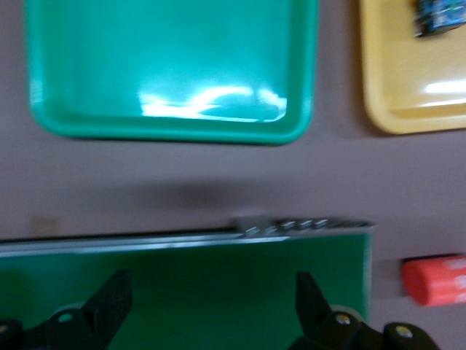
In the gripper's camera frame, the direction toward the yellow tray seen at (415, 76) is up.
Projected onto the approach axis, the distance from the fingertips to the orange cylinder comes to 119 millimetres.
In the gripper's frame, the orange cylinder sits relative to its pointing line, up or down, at 66 millimetres down.
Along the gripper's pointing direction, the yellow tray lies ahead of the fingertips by 147 millimetres.
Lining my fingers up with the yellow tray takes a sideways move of 203 millimetres right.
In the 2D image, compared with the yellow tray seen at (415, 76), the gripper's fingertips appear lower.
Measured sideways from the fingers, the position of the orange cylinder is 221 millimetres right.
